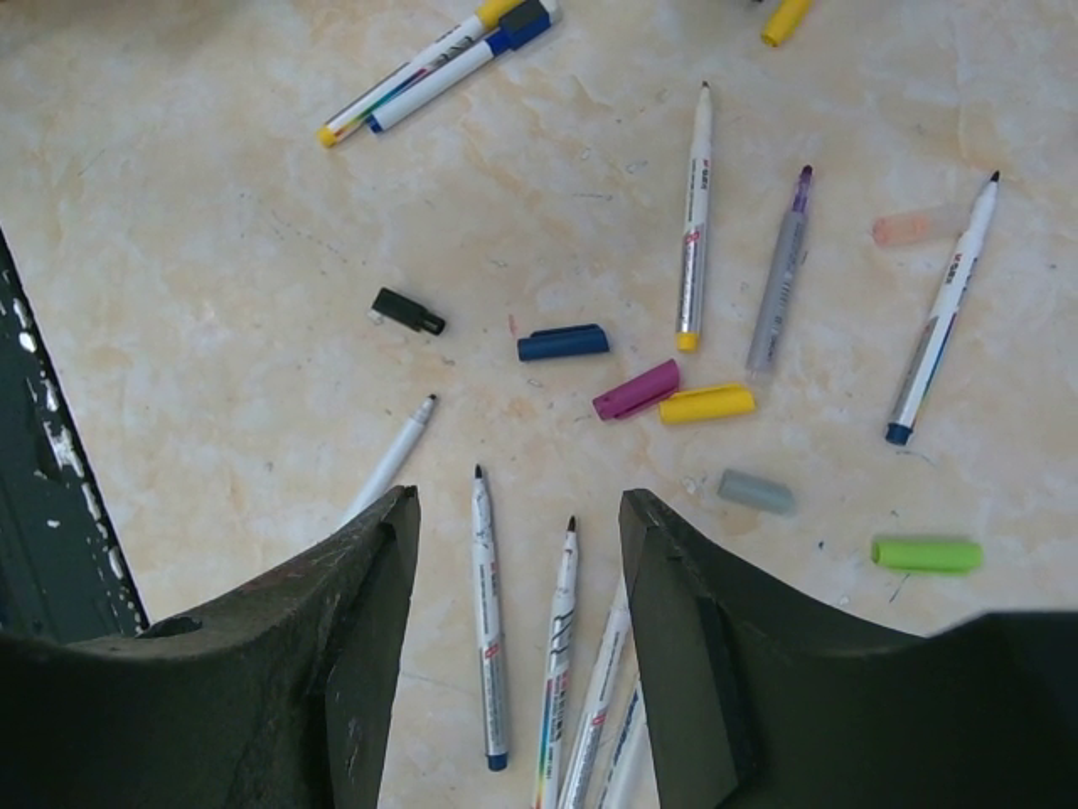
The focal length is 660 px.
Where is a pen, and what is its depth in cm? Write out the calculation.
Position in the image: (971, 243)
Opposite edges: (893, 444), (998, 173)
Size in the image = √((998 − 893)² + (444 − 173)²) = 291 px
Real size ≈ 13.5 cm
Distance = focal length × real size / size in the image = 660 × 13.5 / 291 = 30.6 cm
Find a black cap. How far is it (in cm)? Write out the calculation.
Position in the image: (391, 304)
Opposite edges: (376, 297), (443, 329)
Size in the image = √((443 − 376)² + (329 − 297)²) = 74 px
Real size ≈ 3.5 cm
Distance = focal length × real size / size in the image = 660 × 3.5 / 74 = 31.2 cm
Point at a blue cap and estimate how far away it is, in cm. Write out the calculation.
Position in the image: (570, 341)
Opposite edges: (517, 347), (606, 337)
Size in the image = √((606 − 517)² + (347 − 337)²) = 90 px
Real size ≈ 4.1 cm
Distance = focal length × real size / size in the image = 660 × 4.1 / 90 = 30.1 cm
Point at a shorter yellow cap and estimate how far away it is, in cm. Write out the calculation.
Position in the image: (725, 400)
Opposite edges: (661, 410), (752, 396)
Size in the image = √((752 − 661)² + (410 − 396)²) = 92 px
Real size ≈ 4.1 cm
Distance = focal length × real size / size in the image = 660 × 4.1 / 92 = 29.4 cm
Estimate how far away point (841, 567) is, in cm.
29.3
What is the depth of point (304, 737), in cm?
7.3
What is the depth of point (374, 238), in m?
0.33
